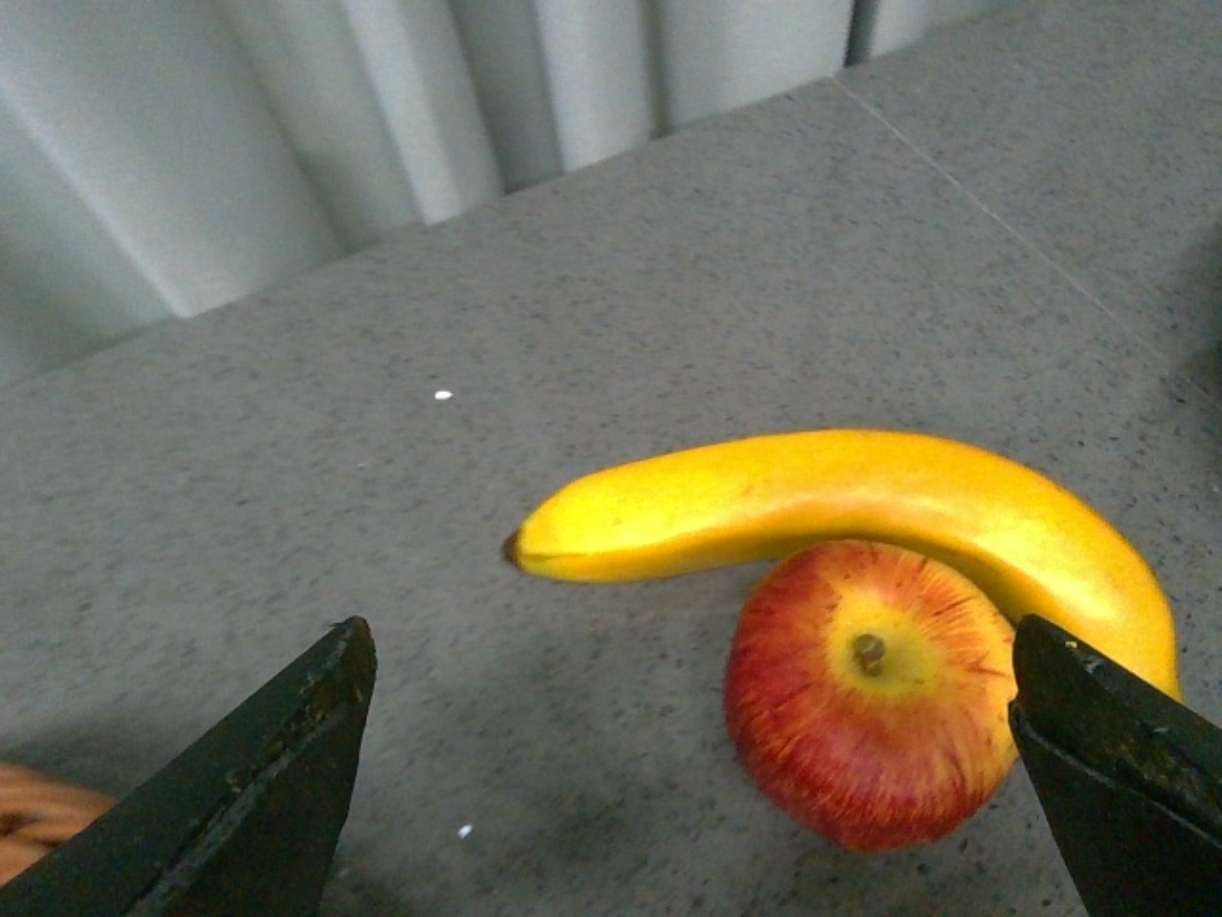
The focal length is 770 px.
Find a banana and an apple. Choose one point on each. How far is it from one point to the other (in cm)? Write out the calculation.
Banana: at (757, 497), depth: about 22.4 cm
Apple: at (871, 688), depth: about 16.5 cm
Difference in the image plane: about 4.2 cm
Depth difference = 22.4 - 16.5 = 5.9 cm
Total distance = sqrt(difference in the image plane^2 + depth difference^2) = sqrt(4.2^2 + 5.9^2) = 7.2 cm
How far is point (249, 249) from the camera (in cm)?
34.3
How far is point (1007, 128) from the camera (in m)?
0.358
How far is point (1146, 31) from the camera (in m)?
0.387
